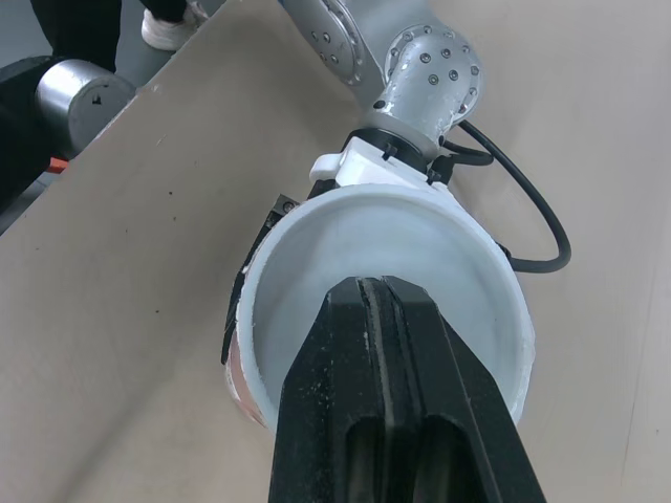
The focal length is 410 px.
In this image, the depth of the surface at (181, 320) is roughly 209 millimetres.
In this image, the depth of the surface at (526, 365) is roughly 89 millimetres.
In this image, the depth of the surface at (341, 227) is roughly 103 millimetres.
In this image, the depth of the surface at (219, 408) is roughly 202 millimetres.
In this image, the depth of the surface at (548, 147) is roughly 305 millimetres.
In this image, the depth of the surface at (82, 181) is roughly 215 millimetres.
